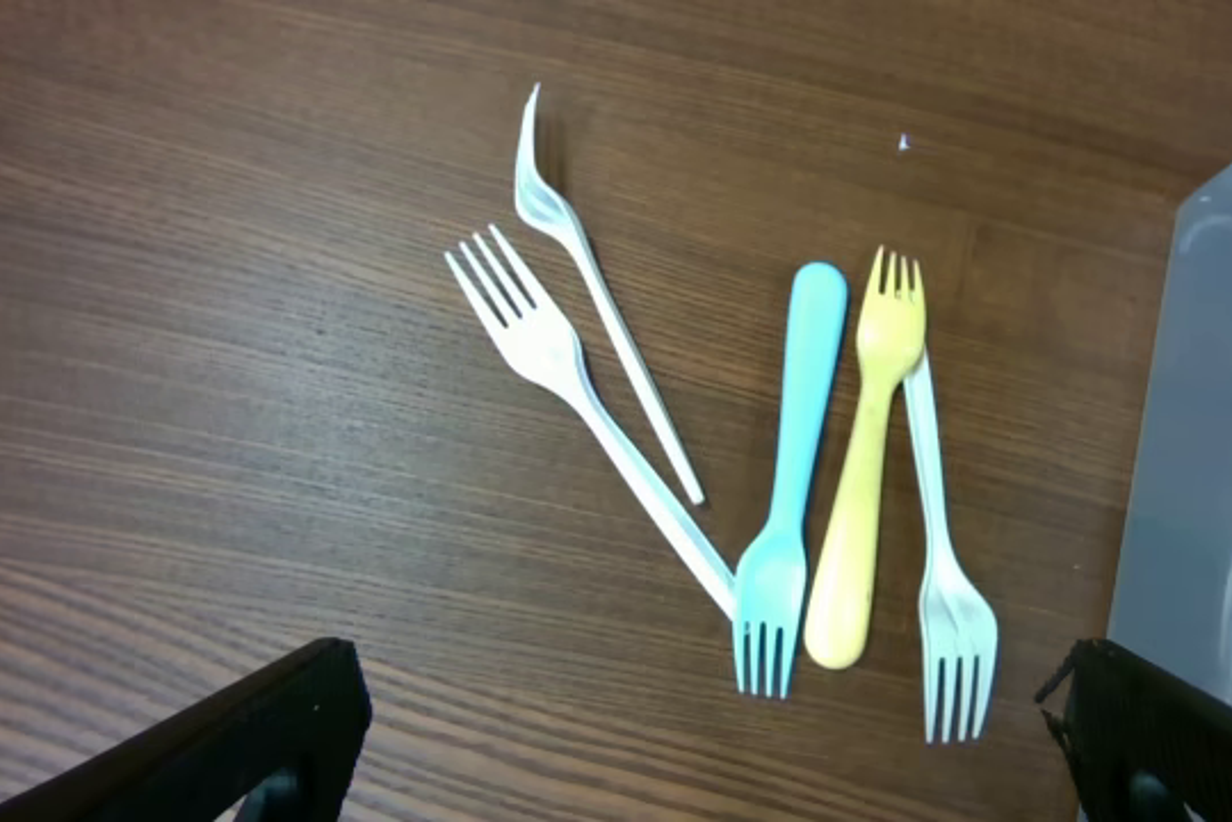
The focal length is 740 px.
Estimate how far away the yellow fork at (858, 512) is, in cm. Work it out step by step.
Physical size ≈ 15.9 cm
Opposite edges: (831, 668), (904, 259)
Size in the image = √((904 − 831)² + (668 − 259)²) = 415 px
Distance = focal length × physical size / size in the image = 740 × 15.9 / 415 = 28.4 cm
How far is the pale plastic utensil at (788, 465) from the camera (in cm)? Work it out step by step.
Physical size ≈ 15.9 cm
Opposite edges: (754, 695), (818, 263)
Size in the image = √((818 − 754)² + (695 − 263)²) = 437 px
Distance = focal length × physical size / size in the image = 740 × 15.9 / 437 = 26.9 cm
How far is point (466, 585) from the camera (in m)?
0.253
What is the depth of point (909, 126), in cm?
31.1
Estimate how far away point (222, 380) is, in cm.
25.9
